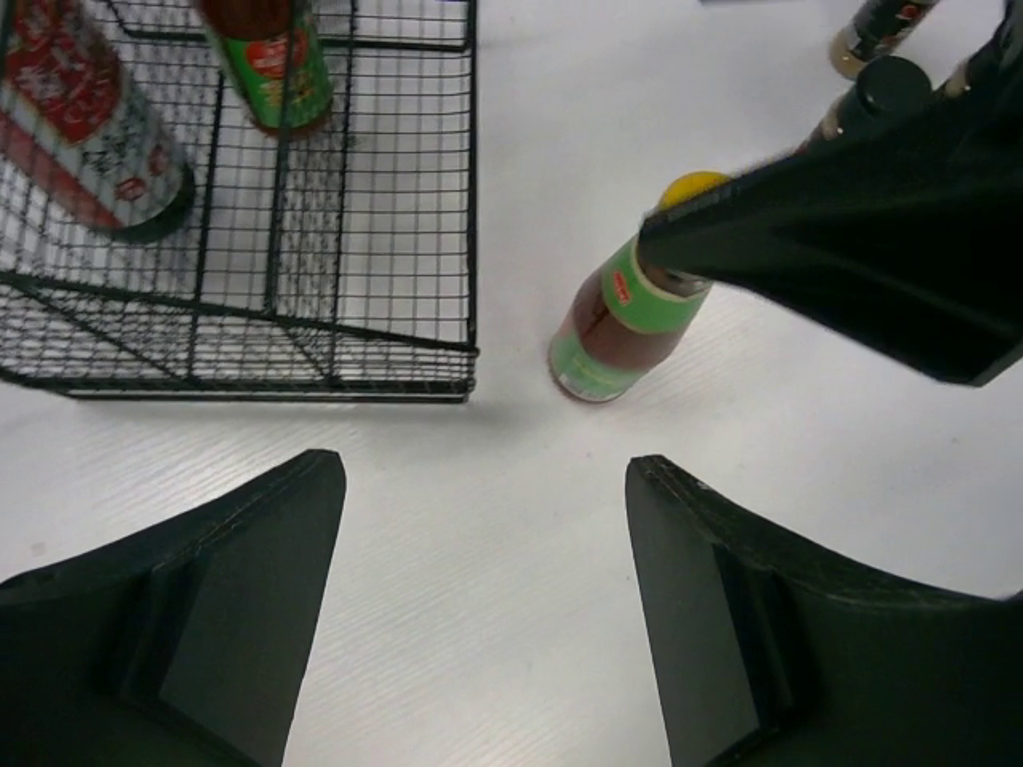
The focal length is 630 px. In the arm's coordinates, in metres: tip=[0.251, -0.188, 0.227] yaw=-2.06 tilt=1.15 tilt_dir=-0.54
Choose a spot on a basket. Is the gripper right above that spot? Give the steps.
Basket: pixel (314, 278)
Spot straight below the gripper: (458, 519)
Offset right in the image ≈ -0.090 m
Offset up in the image ≈ 0.141 m
Image right, in the arm's axes = (cos(yaw), sin(yaw)) = (cos(-2.06), sin(-2.06)) = (-0.470, -0.883)
Image up, in the arm's axes = (-sin(yaw), cos(yaw)) = (0.883, -0.470)
Move = offset right * image right + offset up * image up = -0.090 * (-0.470, -0.883) + 0.141 * (0.883, -0.470) = (0.167, 0.013) m
Goal = tip + move = (0.251, -0.188) + (0.167, 0.013) = (0.418, -0.175) m
Distance to move = sqrt(0.167^2 + 0.013^2) = 0.168 m
Lined up (within 0.02 m)? 0.168 >= 0.02, so no
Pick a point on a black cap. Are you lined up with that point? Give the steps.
Black cap: pixel (889, 88)
Spot straight below the gripper: (458, 519)
Offset right in the image ≈ 0.210 m
Offset up in the image ≈ 0.207 m
Image right, in the arm's axes = (cos(yaw), sin(yaw)) = (cos(-2.06), sin(-2.06)) = (-0.470, -0.883)
Image up, in the arm's axes = (-sin(yaw), cos(yaw)) = (0.883, -0.470)
Move = offset right * image right + offset up * image up = 0.210 * (-0.470, -0.883) + 0.207 * (0.883, -0.470) = (0.084, -0.283) m
Goal = tip + move = (0.251, -0.188) + (0.084, -0.283) = (0.335, -0.471) m
Distance to move = sqrt(0.084^2 + (-0.283)^2) = 0.295 m
Lined up (within 0.02 m)? 0.295 >= 0.02, so no
